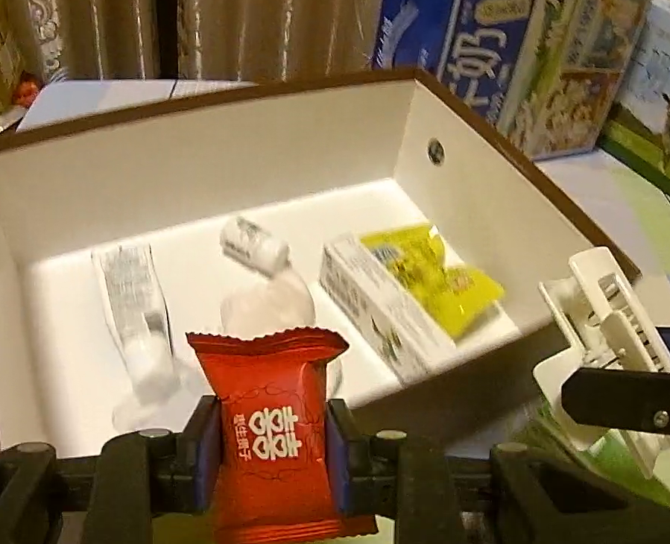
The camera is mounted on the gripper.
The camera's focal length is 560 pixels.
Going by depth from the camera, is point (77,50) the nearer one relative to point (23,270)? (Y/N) N.
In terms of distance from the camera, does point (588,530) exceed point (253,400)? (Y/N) N.
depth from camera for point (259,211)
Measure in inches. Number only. 18
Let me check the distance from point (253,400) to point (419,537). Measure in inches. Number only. 3
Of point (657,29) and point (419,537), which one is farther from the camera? point (657,29)
